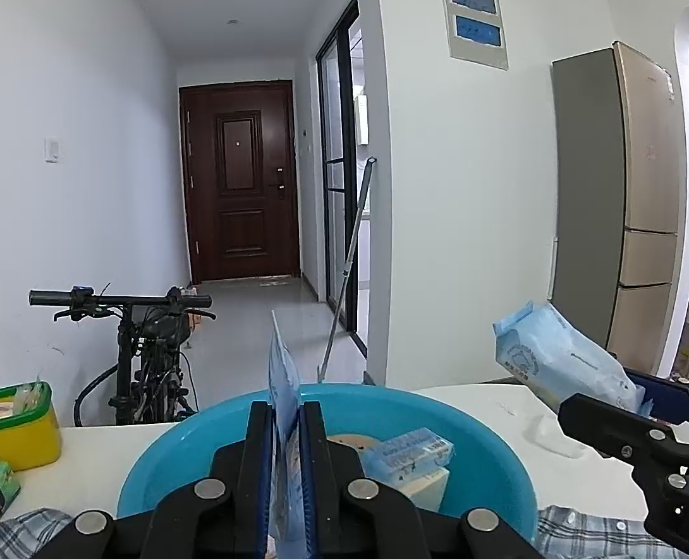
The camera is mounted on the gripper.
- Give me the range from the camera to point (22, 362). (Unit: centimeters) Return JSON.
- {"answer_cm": 77.7}
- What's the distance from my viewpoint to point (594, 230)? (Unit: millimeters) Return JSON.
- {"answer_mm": 1549}
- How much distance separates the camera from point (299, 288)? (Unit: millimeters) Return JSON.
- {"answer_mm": 3945}
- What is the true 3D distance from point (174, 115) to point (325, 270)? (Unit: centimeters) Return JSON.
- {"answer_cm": 218.1}
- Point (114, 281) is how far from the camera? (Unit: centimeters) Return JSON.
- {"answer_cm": 165.2}
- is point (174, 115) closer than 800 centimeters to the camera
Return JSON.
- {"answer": true}
